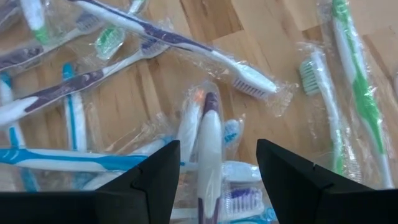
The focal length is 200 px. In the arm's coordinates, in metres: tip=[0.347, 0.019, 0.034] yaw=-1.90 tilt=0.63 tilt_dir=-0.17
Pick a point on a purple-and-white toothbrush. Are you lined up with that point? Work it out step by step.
Purple-and-white toothbrush: pixel (208, 146)
Going straight down, the gripper lands at: (223, 148)
Gap right in the picture ≈ -0.009 m
Gap up in the picture ≈ 0.001 m
Picture right, in the arm's axes = (cos(yaw), sin(yaw)) = (cos(-1.90), sin(-1.90)) = (-0.323, -0.946)
Picture up, in the arm's axes = (-sin(yaw), cos(yaw)) = (0.946, -0.323)
Move = gap right · picture right + gap up · picture up = -0.009 · (-0.323, -0.946) + 0.001 · (0.946, -0.323) = (0.004, 0.008) m
Target = tip + move = (0.347, 0.019) + (0.004, 0.008) = (0.351, 0.027) m
Length of the move = √(0.004² + 0.008²) = 0.009 m
Lined up (within 0.02 m)? 0.009 < 0.02, so yes
